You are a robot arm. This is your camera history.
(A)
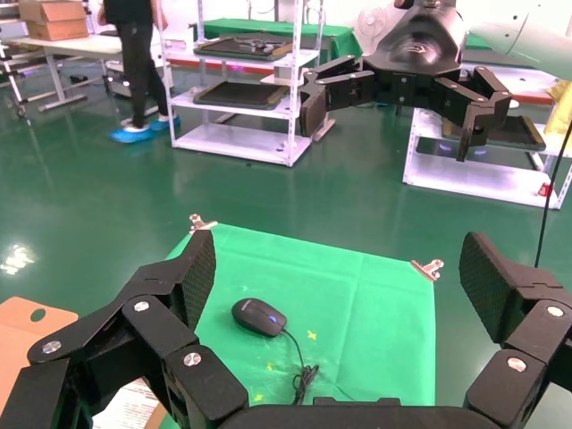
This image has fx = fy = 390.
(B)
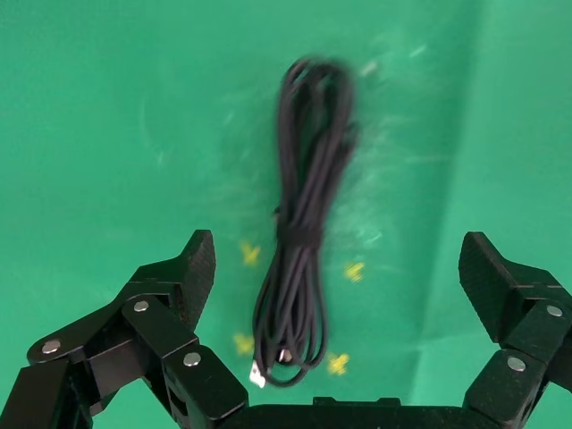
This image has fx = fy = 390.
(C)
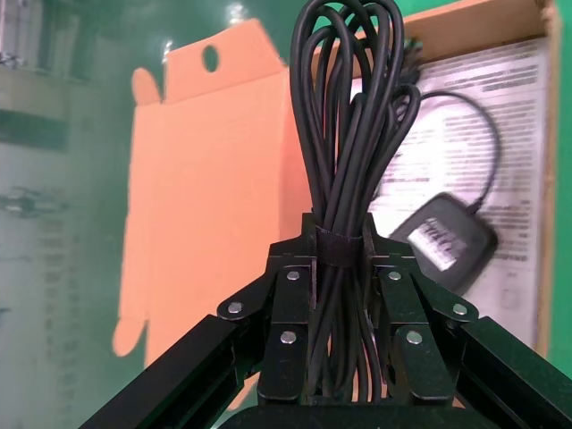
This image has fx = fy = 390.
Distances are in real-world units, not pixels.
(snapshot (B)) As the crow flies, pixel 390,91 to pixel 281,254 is 108 mm.
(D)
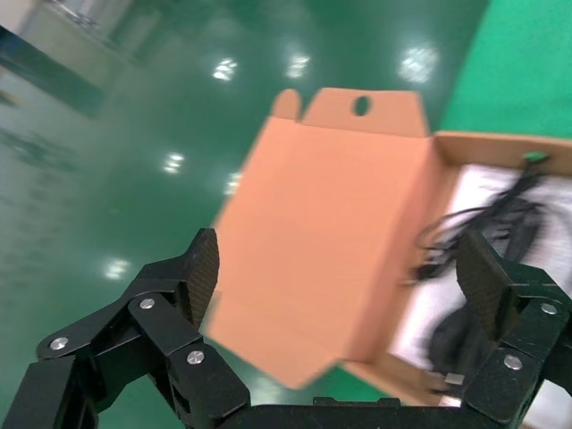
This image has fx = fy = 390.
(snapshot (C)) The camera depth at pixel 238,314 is 105 mm.
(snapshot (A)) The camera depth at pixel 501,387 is 75 mm.
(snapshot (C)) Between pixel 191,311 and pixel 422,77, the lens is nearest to pixel 422,77.
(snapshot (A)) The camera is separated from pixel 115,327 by 109 mm.
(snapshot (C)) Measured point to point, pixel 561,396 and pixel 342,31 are 124 mm apart.
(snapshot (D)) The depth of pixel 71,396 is 87 mm.
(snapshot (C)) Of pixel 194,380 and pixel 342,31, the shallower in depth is pixel 194,380.
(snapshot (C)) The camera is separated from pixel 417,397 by 75 mm.
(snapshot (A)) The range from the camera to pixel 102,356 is 100 mm.
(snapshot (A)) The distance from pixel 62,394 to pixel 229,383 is 34 mm.
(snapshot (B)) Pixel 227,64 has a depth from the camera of 212 mm.
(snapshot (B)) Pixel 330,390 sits 255 mm from the camera.
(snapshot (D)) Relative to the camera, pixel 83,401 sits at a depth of 94 mm.
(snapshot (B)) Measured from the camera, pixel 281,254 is 221 mm away.
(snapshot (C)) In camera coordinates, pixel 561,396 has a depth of 76 mm.
